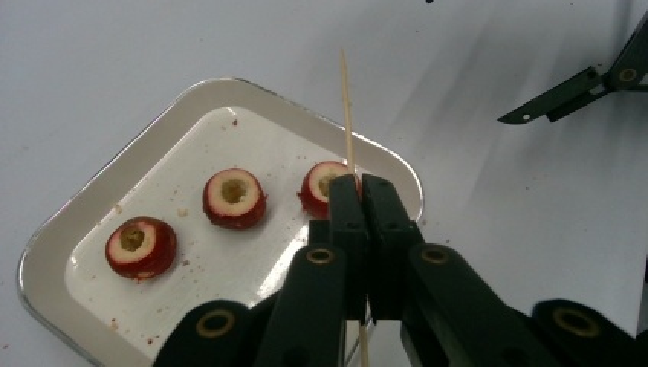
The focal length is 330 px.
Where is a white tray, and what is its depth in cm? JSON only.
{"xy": [230, 126], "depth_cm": 20.2}
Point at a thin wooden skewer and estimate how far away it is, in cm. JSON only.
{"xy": [343, 57], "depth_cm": 23.3}
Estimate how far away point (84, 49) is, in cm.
23.3
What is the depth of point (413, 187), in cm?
17.1
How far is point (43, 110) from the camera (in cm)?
20.7
